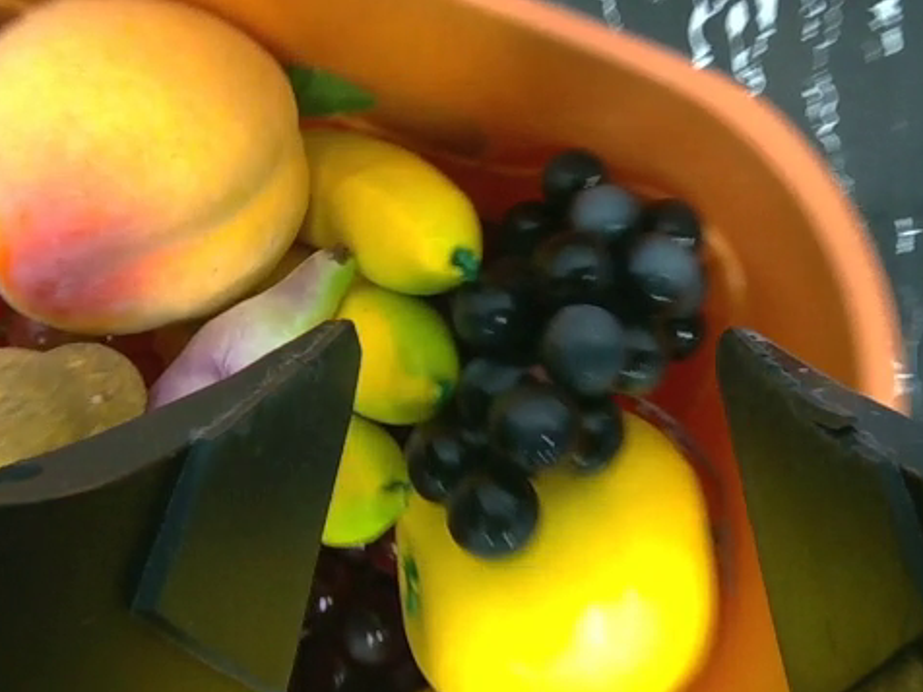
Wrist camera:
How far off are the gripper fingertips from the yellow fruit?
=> Distance from the fingertips to the yellow fruit: 5.1 cm.
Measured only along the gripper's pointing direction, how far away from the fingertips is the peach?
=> Along the gripper's pointing direction, the peach lies ahead of the fingertips by 2.9 cm.
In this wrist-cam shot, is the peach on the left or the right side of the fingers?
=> Horizontally, the peach is offset from the gripper to the left.
